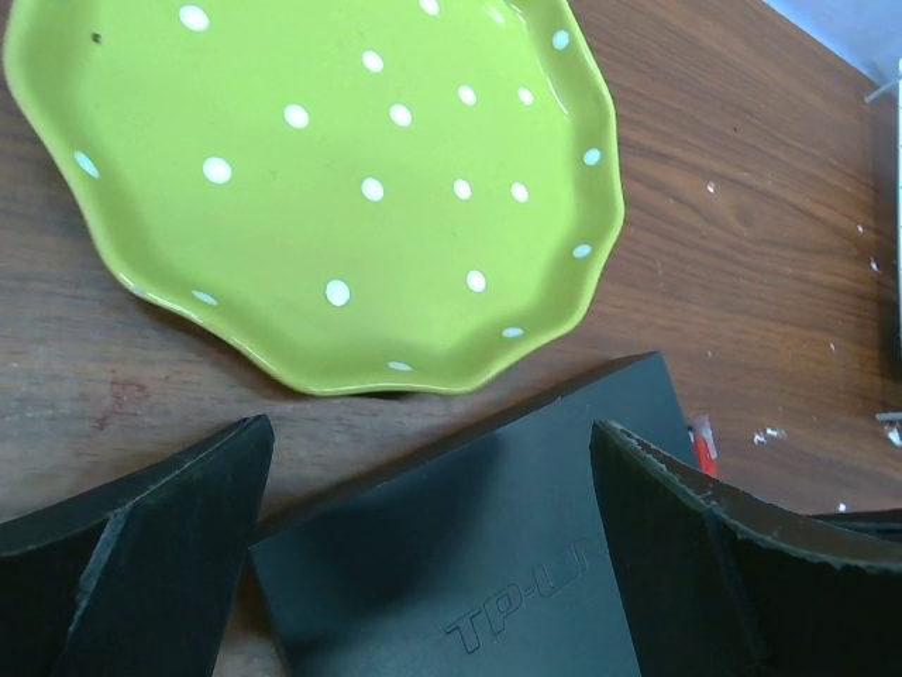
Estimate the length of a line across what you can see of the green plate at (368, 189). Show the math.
Actual size ≈ 17.7 cm
Opposite edges: (76, 197), (622, 197)
Apparent size = 622 - 76 = 546 px
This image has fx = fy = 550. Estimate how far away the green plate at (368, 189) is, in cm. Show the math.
Distance from the camera = focal length · actual size / apparent size = 550 · 17.7 / 546 = 17.8 cm
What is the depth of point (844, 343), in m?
0.324
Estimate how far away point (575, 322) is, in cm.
19.5
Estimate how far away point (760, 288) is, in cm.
29.2
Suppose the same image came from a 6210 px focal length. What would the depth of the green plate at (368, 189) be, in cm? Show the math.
Distance from the camera = focal length · actual size / apparent size = 6210 · 17.7 / 546 = 201.3 cm
